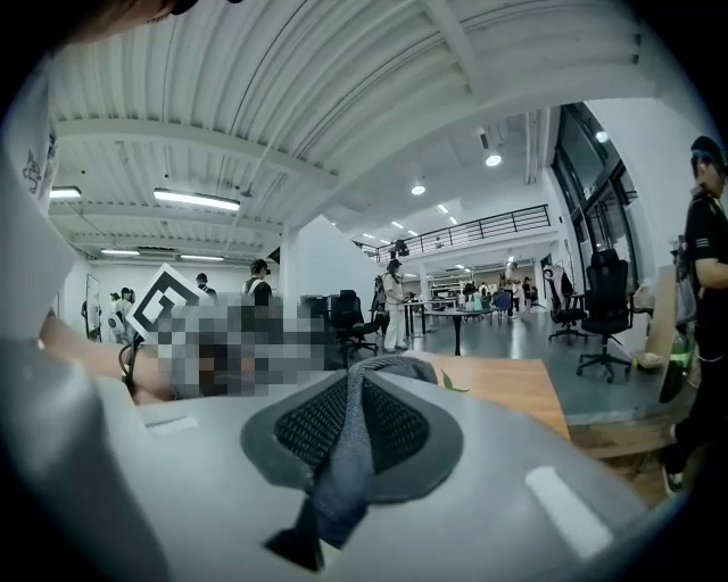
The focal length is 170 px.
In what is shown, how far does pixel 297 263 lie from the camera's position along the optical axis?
3443 mm

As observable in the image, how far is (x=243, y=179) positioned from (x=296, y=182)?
0.729 meters

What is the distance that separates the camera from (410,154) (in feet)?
4.889

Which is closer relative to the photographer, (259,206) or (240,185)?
(240,185)

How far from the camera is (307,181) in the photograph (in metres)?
2.168

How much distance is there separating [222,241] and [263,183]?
9.327ft

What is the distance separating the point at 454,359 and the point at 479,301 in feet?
2.762

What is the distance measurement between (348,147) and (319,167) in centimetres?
49.4

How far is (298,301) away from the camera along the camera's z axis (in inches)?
131.10

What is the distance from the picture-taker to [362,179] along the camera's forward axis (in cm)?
189.4

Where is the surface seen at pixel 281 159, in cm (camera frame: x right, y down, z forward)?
(-88.0, -141.6, 155.8)

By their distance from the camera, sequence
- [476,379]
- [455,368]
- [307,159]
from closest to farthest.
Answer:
[476,379] → [455,368] → [307,159]

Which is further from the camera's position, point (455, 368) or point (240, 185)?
point (240, 185)

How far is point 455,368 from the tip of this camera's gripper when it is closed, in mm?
1151

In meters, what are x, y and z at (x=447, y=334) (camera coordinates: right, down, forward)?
(1.921, 1.055, 3.530)

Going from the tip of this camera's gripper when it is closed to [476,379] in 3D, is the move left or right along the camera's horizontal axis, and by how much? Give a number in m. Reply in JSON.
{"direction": "right", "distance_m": 0.647}

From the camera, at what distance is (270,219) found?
315.6 centimetres

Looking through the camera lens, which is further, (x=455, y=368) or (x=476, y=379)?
(x=455, y=368)

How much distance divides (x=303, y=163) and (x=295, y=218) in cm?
131.5

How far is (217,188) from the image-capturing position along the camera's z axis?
6.060 ft

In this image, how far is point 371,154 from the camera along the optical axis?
5.405 feet

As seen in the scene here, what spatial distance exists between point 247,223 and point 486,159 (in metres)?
6.921

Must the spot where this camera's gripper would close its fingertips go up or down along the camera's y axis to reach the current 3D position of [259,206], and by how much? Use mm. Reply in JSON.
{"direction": "up", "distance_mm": 1472}

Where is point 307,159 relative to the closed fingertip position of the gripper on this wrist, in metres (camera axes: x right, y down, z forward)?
(-0.635, -1.594, 1.651)

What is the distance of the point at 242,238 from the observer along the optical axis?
3.779 meters

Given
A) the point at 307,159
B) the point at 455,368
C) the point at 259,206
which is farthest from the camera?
the point at 259,206

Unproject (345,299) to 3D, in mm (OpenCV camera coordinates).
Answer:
(-304, 235, 3296)
